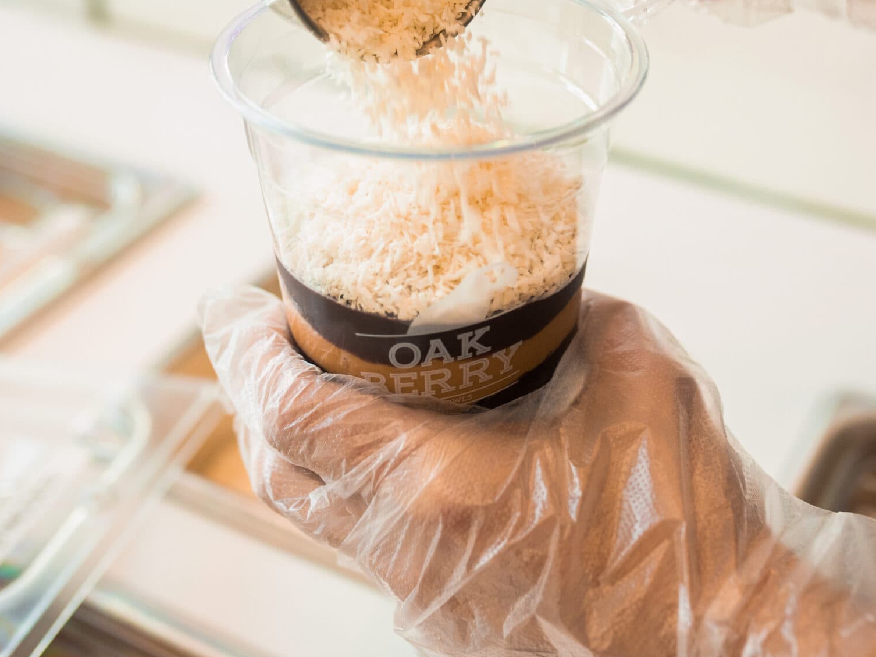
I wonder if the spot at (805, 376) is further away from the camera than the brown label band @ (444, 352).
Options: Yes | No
Yes
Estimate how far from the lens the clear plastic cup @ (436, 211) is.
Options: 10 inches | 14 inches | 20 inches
14 inches
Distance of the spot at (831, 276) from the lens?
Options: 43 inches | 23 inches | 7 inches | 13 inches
23 inches
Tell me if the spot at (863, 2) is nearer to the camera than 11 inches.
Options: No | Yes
No
